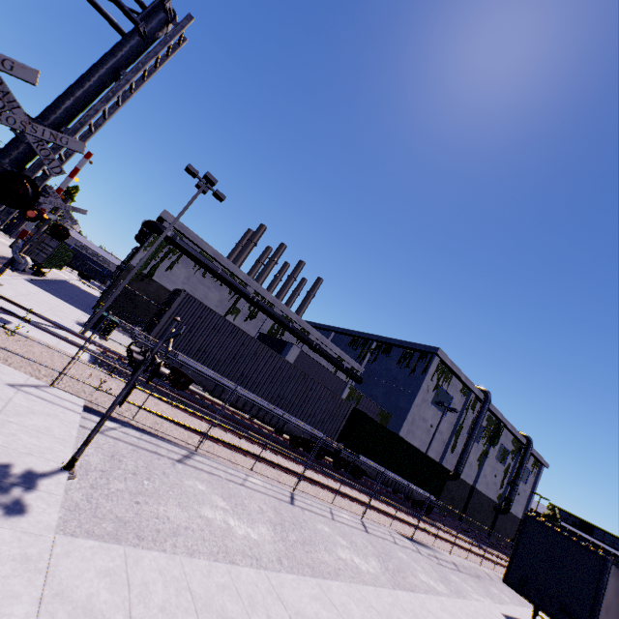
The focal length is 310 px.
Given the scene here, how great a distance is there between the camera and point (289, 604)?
16.1ft

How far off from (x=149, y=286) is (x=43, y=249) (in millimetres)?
7973

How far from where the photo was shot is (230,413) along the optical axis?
696 inches

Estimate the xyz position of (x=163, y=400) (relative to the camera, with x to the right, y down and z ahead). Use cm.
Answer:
(-544, 341, 1156)

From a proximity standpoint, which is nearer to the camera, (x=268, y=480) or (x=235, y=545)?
(x=235, y=545)

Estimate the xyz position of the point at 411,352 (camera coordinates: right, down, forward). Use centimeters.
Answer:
(1292, 545, 3919)

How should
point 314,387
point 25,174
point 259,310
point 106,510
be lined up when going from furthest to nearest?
point 259,310, point 314,387, point 25,174, point 106,510

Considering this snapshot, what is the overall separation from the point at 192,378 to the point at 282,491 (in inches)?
256

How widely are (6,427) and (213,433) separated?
7.29 meters

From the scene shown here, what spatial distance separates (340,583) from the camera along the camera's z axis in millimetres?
6492

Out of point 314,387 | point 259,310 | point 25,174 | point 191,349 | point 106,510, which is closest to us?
point 106,510

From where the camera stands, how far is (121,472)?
6176mm

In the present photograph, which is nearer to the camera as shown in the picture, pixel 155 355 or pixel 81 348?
pixel 155 355

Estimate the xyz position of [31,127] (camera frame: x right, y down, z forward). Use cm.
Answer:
(-536, -351, 596)

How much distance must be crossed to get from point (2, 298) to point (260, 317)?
23.6 metres

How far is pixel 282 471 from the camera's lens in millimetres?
12242

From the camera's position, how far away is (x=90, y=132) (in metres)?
7.23

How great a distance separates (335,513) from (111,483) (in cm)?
880

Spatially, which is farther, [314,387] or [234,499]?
[314,387]

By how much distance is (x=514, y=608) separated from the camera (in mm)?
13242

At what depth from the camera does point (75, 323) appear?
16250 millimetres

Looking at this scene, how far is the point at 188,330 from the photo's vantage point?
14.0 meters

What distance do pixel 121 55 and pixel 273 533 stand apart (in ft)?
38.6
